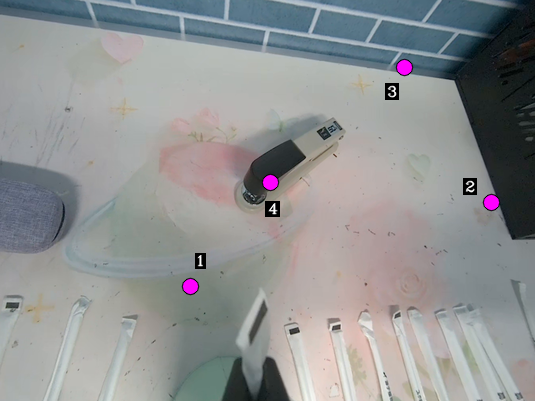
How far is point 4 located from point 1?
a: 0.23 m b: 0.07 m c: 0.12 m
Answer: c
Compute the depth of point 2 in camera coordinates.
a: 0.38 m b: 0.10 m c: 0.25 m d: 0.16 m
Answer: a
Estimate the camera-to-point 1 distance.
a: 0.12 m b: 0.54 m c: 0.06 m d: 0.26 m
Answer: d
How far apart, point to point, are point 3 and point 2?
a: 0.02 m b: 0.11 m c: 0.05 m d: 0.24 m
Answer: d
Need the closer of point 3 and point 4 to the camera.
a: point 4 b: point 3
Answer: a
